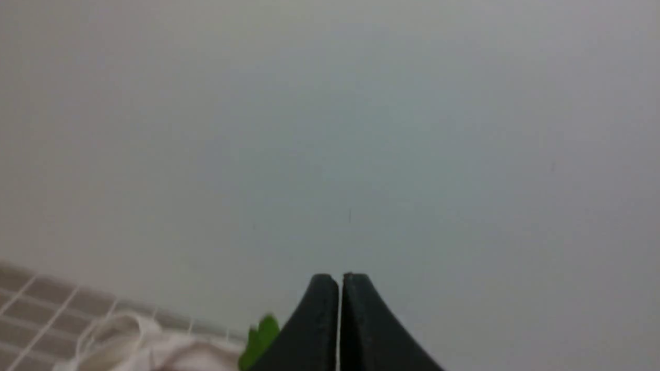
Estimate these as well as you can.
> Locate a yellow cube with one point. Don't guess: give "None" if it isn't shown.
None
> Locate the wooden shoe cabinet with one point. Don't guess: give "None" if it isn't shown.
None
